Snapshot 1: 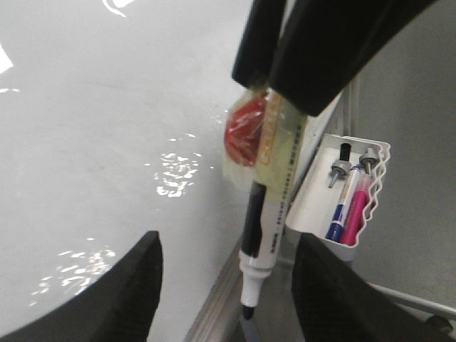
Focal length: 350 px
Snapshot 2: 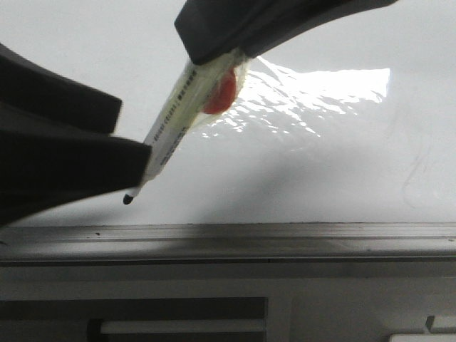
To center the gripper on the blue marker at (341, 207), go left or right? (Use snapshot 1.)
right
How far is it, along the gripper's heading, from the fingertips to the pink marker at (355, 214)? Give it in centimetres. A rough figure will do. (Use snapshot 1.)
28
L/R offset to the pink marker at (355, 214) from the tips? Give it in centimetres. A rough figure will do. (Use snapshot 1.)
16 right
